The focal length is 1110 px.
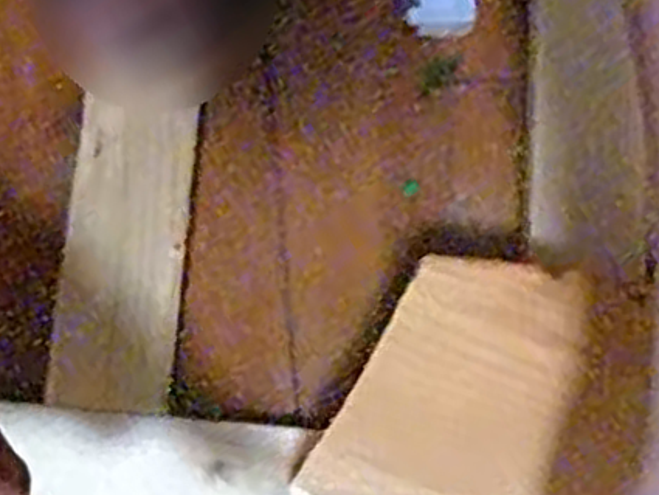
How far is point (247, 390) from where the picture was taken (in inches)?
21.07

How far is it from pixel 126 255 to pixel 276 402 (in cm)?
10.3

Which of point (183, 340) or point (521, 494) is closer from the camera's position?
point (521, 494)

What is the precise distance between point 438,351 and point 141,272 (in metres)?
0.160

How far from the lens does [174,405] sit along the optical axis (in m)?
0.521

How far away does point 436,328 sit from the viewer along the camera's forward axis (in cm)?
46.2

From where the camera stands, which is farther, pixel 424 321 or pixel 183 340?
pixel 183 340

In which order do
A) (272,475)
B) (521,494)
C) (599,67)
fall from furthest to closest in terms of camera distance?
(599,67) > (272,475) > (521,494)

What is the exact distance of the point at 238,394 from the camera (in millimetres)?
533

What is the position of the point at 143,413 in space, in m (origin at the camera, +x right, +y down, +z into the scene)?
(-0.088, 0.079, 0.519)

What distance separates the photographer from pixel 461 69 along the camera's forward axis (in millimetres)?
602

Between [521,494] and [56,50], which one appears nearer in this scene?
[521,494]

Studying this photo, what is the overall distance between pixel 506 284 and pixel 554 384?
0.046 meters

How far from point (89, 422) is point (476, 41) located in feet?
0.931

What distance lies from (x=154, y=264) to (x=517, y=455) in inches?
7.82

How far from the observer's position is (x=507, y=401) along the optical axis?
453mm

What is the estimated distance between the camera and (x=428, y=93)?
1.980ft

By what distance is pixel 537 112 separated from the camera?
1.943 feet

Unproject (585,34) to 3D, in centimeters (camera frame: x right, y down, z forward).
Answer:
(13.1, -10.9, 58.7)

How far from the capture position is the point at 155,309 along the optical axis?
0.534 m

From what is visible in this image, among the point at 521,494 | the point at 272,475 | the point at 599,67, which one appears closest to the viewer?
the point at 521,494

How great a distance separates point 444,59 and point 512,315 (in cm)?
18.9

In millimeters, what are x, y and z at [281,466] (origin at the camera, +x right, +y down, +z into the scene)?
(-22, 101, 510)
